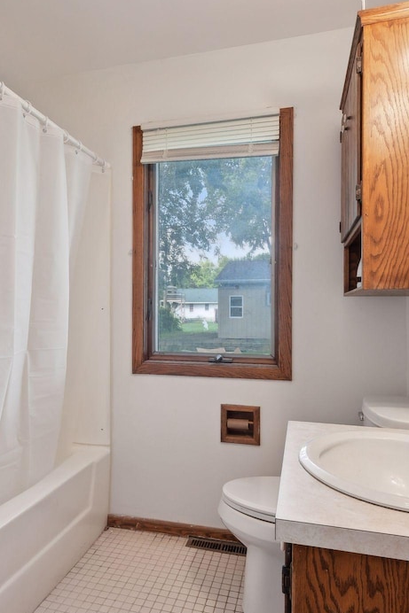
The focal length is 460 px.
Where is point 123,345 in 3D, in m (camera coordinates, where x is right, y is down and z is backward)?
(-0.43, 0.20, -2.39)

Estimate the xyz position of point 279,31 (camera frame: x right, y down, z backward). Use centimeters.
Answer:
(34, -126, -214)

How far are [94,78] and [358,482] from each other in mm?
2298

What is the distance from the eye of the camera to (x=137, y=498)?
2351mm

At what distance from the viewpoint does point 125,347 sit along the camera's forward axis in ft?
7.83

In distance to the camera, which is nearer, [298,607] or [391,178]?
[298,607]

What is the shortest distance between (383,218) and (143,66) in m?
1.66

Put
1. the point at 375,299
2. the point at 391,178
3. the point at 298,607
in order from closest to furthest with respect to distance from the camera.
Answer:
the point at 298,607 → the point at 391,178 → the point at 375,299

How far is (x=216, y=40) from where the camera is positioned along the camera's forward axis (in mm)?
2192

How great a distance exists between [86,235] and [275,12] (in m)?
1.34

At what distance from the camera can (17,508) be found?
1602 millimetres

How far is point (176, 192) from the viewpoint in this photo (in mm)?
2397

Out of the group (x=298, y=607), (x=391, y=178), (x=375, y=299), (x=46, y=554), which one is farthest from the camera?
(x=375, y=299)

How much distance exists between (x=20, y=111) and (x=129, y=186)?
797 mm

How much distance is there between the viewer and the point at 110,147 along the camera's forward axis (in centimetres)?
243

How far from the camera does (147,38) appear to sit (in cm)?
215

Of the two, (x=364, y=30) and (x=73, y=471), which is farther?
(x=73, y=471)

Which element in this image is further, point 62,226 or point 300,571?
point 62,226

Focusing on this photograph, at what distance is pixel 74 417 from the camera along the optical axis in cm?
219

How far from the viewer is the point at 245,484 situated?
72.7 inches

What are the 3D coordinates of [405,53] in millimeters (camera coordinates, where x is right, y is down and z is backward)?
(550, -698, -1313)

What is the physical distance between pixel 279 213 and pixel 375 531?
1632mm

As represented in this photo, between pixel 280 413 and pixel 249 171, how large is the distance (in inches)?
47.0
